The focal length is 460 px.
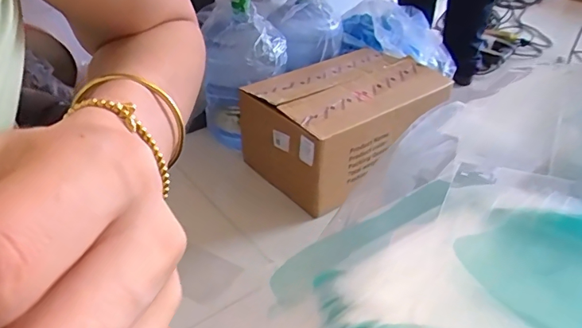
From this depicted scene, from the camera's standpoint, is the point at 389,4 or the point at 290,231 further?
the point at 389,4

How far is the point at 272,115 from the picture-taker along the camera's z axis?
4.081ft

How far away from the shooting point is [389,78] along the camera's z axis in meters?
1.37

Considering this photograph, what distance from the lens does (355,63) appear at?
4.968 feet

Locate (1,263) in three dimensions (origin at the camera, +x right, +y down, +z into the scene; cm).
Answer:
(-4.4, 1.5, 7.0)

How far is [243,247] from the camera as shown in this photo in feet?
3.83

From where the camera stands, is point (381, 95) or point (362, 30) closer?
point (381, 95)

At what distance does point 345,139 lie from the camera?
47.81 inches

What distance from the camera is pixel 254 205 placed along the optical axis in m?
1.28

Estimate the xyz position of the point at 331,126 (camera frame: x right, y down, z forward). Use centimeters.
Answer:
(10.5, -9.6, 121.0)

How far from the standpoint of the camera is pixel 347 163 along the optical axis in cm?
121.8

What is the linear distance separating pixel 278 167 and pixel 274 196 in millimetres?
100

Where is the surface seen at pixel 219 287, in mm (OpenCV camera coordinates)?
(-183, 316, 1194)

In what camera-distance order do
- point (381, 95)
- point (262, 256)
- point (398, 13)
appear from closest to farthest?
point (262, 256)
point (381, 95)
point (398, 13)

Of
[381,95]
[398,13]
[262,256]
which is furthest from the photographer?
[398,13]

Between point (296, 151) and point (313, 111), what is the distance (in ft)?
0.39

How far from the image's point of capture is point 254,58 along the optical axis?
1304 mm

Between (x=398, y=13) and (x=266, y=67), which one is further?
(x=398, y=13)

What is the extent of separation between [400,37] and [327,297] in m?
1.44

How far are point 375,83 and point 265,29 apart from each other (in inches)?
15.45

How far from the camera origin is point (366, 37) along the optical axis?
5.139 ft

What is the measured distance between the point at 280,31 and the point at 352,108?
1.269 feet

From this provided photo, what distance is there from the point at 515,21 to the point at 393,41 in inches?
57.45
